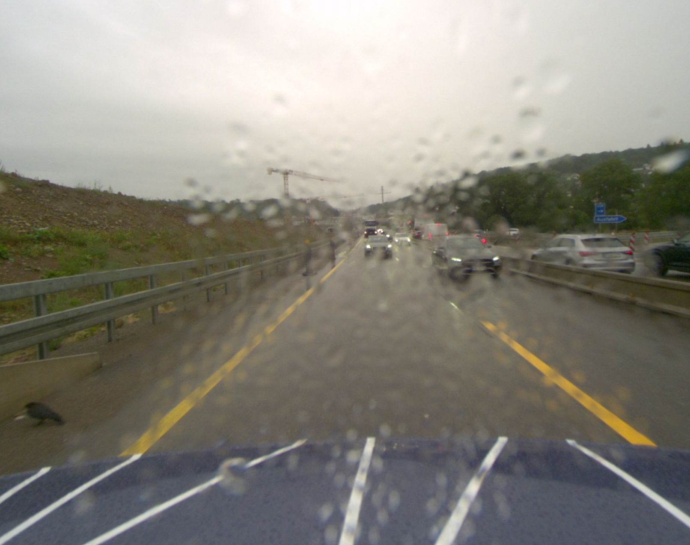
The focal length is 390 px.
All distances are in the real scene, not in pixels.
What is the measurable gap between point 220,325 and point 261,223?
42.1m

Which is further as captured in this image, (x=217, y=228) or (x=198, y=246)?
(x=217, y=228)

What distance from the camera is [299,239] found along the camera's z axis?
53.7 meters

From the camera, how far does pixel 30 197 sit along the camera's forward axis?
1581 centimetres

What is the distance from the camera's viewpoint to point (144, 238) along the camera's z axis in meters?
19.3

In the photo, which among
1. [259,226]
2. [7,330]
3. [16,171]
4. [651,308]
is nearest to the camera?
[651,308]

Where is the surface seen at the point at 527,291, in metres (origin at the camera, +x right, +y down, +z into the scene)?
(5.20, 0.52, 10.71)

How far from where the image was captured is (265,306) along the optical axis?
999 cm

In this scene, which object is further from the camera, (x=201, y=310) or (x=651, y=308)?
(x=201, y=310)

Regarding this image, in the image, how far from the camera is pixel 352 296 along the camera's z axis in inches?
428

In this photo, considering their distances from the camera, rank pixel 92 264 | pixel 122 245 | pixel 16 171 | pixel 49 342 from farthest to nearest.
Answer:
pixel 16 171 → pixel 122 245 → pixel 92 264 → pixel 49 342

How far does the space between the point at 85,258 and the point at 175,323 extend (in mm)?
6872

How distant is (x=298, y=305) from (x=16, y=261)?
7999 mm

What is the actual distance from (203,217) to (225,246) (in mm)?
10604

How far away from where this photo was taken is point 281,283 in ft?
47.8

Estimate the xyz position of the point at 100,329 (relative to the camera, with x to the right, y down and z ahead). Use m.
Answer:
(-3.47, 0.79, 5.93)

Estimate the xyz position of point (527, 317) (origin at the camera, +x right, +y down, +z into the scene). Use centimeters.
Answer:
(356, 87, 738)

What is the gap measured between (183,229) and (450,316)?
73.3ft

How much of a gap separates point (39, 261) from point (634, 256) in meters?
16.8

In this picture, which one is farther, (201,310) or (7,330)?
(201,310)

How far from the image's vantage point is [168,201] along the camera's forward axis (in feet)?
93.9

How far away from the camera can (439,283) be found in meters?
12.9

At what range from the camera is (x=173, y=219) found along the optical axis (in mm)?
26503
